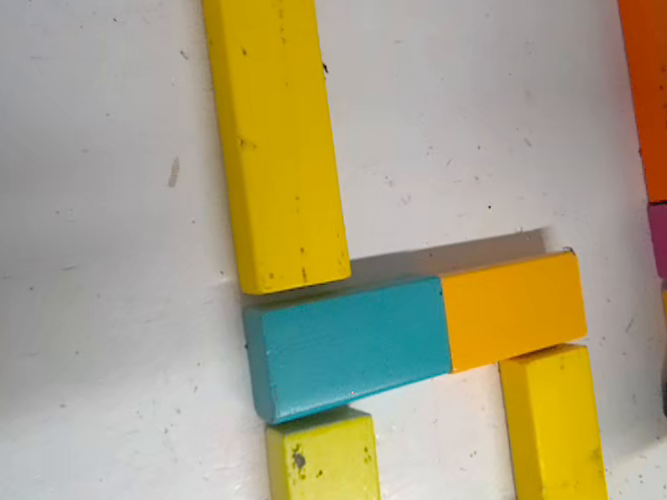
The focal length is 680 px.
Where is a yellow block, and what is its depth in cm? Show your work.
Location: (260, 10)
Opposite edges: (218, 122), (328, 107)
Apparent span = √((328 − 218)² + (122 − 107)²) = 111 px
Real span ≈ 3.1 cm
Distance = focal length × real span / apparent span = 680 × 3.1 / 111 = 19.0 cm
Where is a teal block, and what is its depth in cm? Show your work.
Location: (334, 350)
Opposite edges: (339, 295), (357, 397)
Apparent span = √((357 − 339)² + (397 − 295)²) = 104 px
Real span ≈ 2.8 cm
Distance = focal length × real span / apparent span = 680 × 2.8 / 104 = 18.3 cm
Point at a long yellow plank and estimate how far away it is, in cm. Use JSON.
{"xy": [548, 379], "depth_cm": 22.9}
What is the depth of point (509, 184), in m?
0.246
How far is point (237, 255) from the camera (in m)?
0.193
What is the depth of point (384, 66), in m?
0.223
